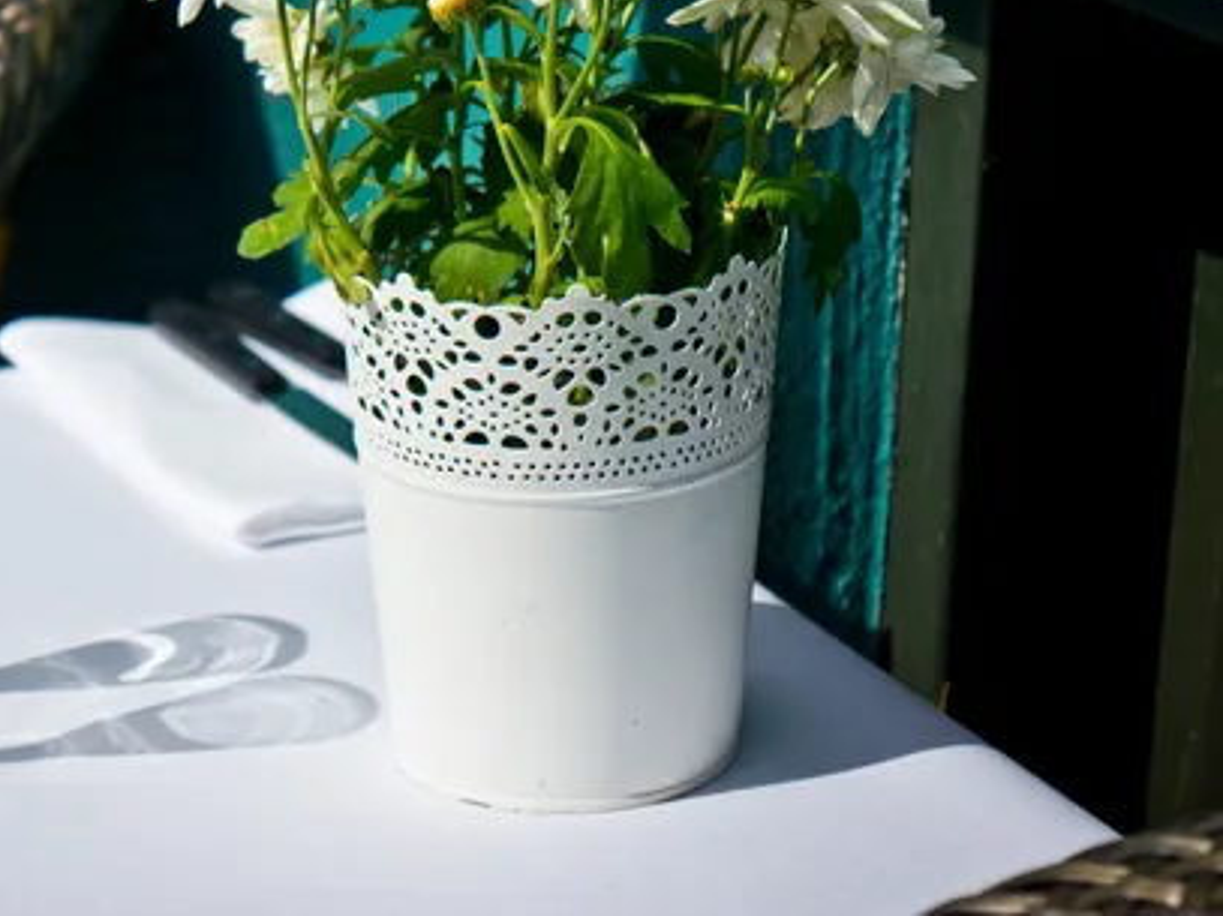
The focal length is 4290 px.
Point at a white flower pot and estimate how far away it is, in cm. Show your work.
Position in the image: (563, 533)
Edge pixels: (551, 809), (581, 298)
Span in pixels = √((581 - 551)² + (809 - 298)²) = 512 px
Real span ≈ 14.2 cm
Depth = focal length · real span / span in pixels = 4290 · 14.2 / 512 = 119.0 cm
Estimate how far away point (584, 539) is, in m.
1.178
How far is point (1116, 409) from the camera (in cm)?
147.9
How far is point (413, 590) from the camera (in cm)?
120.4
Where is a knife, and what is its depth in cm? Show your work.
Position in the image: (247, 370)
Edge pixels: (154, 304), (356, 448)
Span in pixels = √((356 - 154)² + (448 - 304)²) = 248 px
Real span ≈ 8.8 cm
Depth = focal length · real span / span in pixels = 4290 · 8.8 / 248 = 152.2 cm
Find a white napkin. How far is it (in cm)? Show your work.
Position in the image: (190, 430)
Edge pixels: (1, 331), (362, 521)
Span in pixels = √((362 - 1)² + (521 - 331)²) = 408 px
Real span ≈ 13.8 cm
Depth = focal length · real span / span in pixels = 4290 · 13.8 / 408 = 145.1 cm
